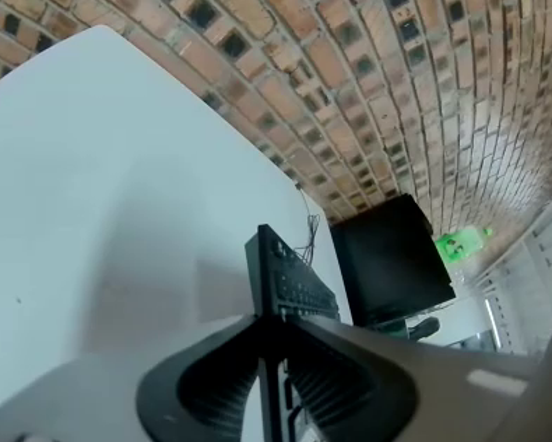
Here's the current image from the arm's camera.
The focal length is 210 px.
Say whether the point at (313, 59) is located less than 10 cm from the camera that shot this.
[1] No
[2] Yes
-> 1
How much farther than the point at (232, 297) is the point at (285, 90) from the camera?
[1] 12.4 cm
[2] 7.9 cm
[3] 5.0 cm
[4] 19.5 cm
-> 1
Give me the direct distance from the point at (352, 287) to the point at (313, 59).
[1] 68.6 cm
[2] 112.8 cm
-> 1
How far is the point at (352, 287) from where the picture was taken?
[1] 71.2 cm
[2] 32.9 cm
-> 1
